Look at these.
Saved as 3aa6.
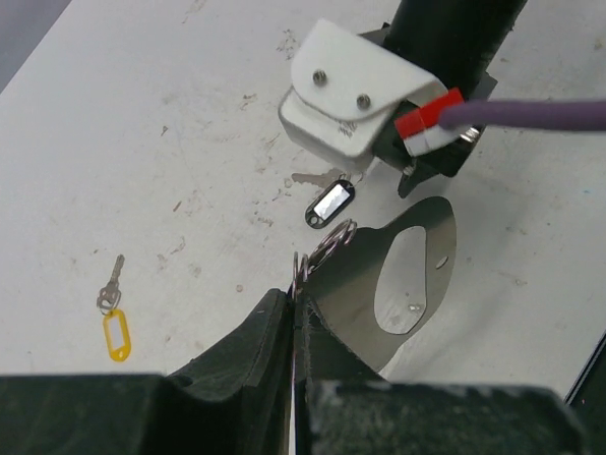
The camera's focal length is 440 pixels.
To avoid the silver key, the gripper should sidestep right.
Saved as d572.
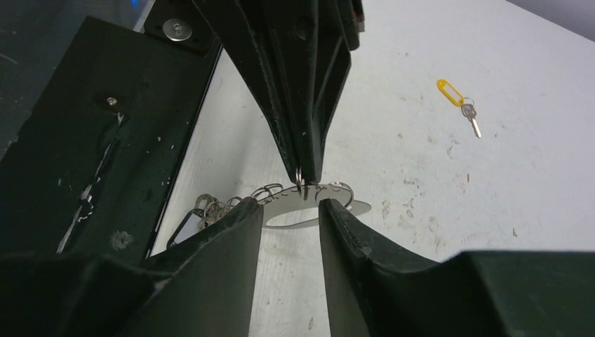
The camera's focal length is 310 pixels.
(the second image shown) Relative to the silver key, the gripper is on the left.
